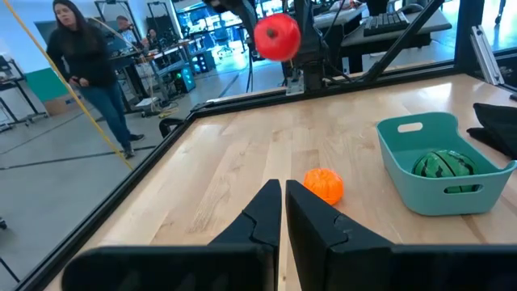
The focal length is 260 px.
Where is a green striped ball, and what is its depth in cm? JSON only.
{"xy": [440, 164], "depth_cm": 28.3}
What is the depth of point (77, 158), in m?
3.273
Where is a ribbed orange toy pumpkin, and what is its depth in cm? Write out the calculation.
Location: (321, 181)
Edges: (309, 171), (342, 195)
Span in the image = sqrt((342 - 309)**2 + (195 - 171)**2) = 41 px
Physical span ~ 5.1 cm
Depth = focal length * physical span / span in the image = 260 * 5.1 / 41 = 32.3 cm
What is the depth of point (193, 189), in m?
0.454
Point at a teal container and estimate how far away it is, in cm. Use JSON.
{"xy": [405, 145], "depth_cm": 39.6}
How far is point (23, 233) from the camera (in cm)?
205.9
